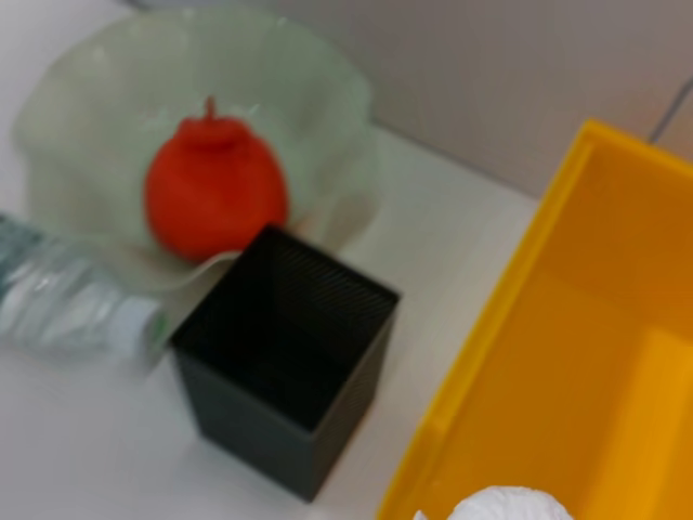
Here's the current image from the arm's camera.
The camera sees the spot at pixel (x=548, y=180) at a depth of 44.1 cm.
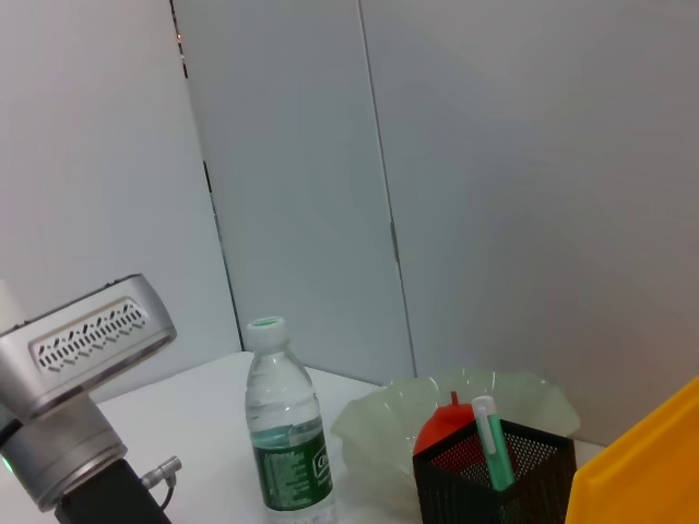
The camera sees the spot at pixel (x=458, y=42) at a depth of 61.3 cm.
